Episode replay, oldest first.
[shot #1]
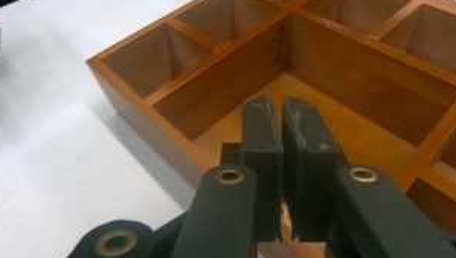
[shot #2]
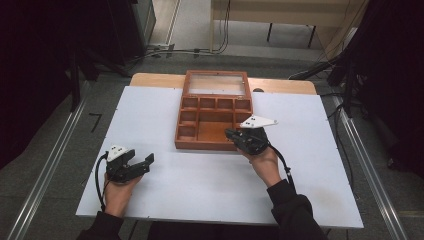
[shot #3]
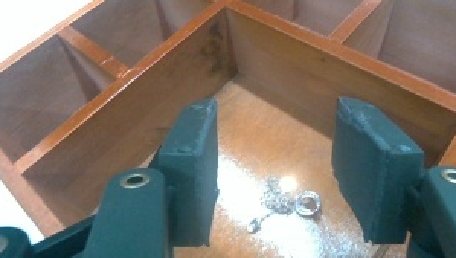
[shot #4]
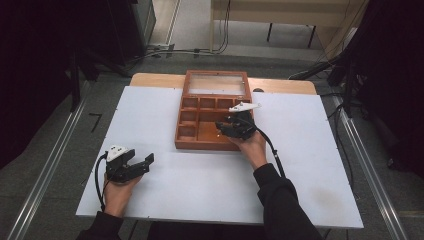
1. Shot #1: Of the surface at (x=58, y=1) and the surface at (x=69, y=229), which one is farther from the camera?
the surface at (x=58, y=1)
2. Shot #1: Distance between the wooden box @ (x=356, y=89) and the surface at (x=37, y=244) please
22.0 cm
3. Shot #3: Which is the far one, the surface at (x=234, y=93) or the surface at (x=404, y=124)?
the surface at (x=234, y=93)
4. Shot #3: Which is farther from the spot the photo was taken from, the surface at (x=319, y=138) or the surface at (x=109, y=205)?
the surface at (x=319, y=138)
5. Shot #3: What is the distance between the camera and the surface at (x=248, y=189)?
16.5 cm
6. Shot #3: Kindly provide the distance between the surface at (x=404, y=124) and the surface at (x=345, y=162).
5.8 cm
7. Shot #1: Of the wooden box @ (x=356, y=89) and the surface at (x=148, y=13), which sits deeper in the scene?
the surface at (x=148, y=13)
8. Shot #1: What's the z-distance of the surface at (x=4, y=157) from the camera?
24.5 cm
